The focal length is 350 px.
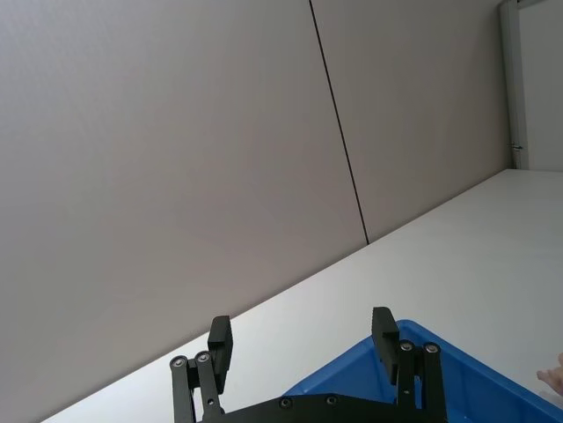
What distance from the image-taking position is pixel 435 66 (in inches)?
25.72

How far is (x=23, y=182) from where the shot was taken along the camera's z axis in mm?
388

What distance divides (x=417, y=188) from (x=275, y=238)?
324 millimetres

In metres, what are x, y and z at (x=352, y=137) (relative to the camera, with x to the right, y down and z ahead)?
(0.120, -0.120, 0.601)

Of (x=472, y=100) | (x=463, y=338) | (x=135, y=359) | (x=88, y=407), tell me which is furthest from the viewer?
(x=472, y=100)

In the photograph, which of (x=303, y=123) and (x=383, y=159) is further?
(x=383, y=159)

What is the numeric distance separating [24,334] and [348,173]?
20.21 inches

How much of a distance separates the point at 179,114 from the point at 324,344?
0.355m

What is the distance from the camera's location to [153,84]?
445mm

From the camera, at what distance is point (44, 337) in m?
0.419

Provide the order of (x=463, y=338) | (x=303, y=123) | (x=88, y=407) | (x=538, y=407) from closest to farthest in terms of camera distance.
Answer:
1. (x=538, y=407)
2. (x=463, y=338)
3. (x=88, y=407)
4. (x=303, y=123)

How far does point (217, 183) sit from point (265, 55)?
203 mm

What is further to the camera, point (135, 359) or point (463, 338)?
point (135, 359)

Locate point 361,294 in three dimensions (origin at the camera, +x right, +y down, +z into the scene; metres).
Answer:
(0.117, 0.131, 0.514)

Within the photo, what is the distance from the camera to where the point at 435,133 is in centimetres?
68.4

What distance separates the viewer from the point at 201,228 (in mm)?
495

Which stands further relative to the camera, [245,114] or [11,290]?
[245,114]

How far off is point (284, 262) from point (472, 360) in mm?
336

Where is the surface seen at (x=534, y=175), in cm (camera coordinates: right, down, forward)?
(53.8, -6.5, 73.5)

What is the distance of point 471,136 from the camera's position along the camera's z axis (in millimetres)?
729

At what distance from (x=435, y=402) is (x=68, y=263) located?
1.416 feet

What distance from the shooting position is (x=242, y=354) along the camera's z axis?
458 mm

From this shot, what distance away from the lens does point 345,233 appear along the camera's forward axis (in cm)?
62.4
